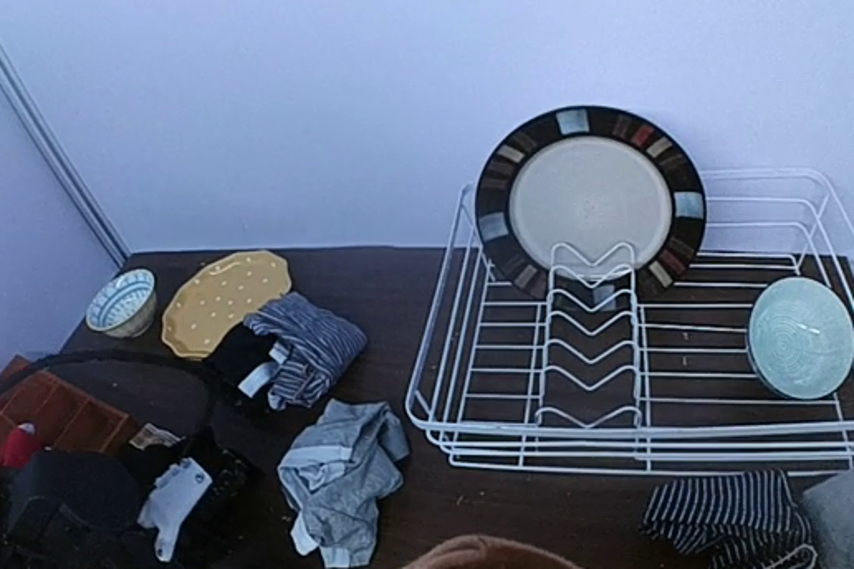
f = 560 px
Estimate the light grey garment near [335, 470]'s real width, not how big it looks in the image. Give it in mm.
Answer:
91 mm.
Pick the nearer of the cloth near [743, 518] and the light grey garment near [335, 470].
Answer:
The cloth.
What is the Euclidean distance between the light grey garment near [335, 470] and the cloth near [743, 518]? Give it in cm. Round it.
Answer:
33 cm.
